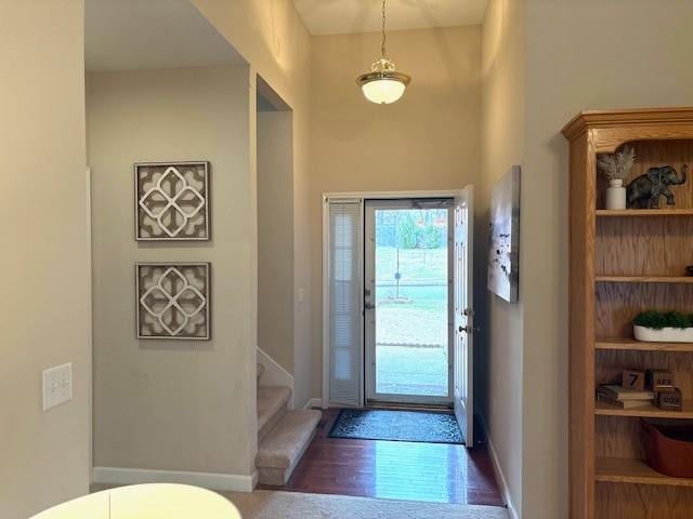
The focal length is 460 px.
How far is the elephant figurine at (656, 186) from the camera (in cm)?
213.5
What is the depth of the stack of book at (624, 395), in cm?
212.3
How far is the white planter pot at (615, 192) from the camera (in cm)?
210.7
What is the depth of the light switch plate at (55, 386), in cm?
139.1
